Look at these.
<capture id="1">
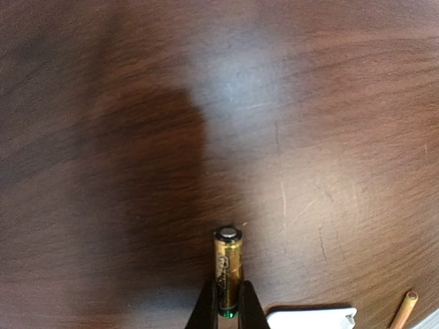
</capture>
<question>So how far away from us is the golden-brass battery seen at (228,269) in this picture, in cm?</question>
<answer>8.5</answer>
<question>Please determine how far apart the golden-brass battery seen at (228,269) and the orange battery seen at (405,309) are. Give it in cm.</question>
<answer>15.5</answer>
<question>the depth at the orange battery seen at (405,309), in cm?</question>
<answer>11.7</answer>
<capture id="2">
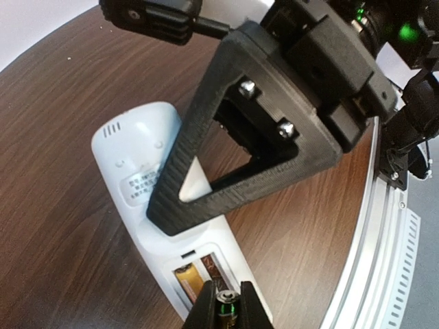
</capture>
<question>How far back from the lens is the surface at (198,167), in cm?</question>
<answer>9.7</answer>
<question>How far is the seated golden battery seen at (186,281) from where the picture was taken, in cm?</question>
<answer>9.9</answer>
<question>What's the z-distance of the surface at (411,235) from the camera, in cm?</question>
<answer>26.0</answer>
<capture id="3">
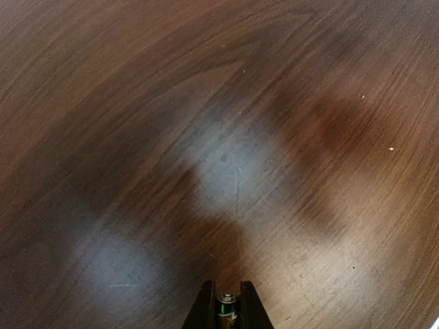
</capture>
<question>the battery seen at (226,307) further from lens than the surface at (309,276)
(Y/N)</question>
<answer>N</answer>
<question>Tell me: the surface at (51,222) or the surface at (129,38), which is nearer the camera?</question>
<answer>surface at (51,222)</answer>
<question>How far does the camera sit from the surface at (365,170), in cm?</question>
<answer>13.2</answer>
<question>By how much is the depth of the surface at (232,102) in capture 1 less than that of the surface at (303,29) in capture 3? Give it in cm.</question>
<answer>6.9</answer>
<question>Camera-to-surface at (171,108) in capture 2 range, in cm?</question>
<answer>10.3</answer>
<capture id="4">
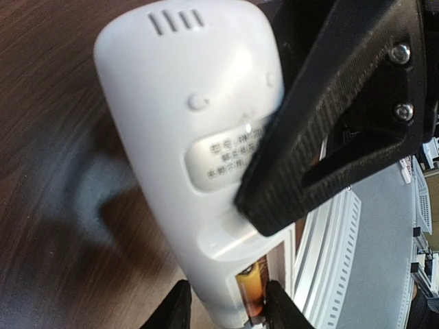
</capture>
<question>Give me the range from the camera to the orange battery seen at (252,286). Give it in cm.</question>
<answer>7.3</answer>
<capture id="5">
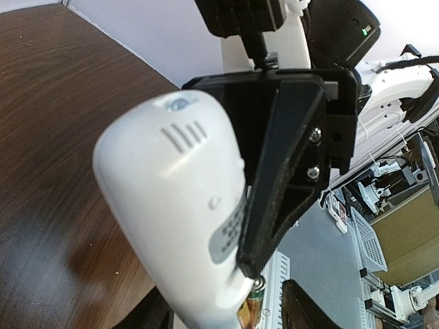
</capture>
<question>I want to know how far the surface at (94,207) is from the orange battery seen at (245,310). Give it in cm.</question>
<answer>23.3</answer>
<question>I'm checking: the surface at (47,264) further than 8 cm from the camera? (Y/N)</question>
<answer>Y</answer>
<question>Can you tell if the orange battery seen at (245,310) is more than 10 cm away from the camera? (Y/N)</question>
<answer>N</answer>
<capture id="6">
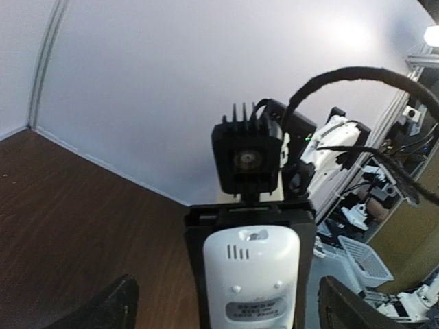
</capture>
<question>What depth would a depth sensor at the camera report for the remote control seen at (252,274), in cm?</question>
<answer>9.6</answer>
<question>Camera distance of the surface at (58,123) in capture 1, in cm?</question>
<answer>7.3</answer>
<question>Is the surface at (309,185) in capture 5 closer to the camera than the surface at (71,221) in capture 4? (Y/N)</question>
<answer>Y</answer>
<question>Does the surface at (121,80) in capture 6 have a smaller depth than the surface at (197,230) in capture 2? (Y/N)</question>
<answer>N</answer>
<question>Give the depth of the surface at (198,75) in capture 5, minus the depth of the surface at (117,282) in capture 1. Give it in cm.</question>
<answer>48.0</answer>
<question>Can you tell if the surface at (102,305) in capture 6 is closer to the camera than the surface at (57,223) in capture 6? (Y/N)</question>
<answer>Y</answer>
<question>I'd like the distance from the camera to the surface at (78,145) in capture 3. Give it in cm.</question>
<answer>13.0</answer>
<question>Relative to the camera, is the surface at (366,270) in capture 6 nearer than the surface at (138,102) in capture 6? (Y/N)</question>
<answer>N</answer>
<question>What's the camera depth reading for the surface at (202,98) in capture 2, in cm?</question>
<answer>8.1</answer>
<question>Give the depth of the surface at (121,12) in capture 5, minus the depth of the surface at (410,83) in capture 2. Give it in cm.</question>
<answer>23.6</answer>
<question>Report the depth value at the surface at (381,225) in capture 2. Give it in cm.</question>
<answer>26.3</answer>
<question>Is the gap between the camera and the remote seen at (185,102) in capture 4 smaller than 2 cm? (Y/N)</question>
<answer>N</answer>
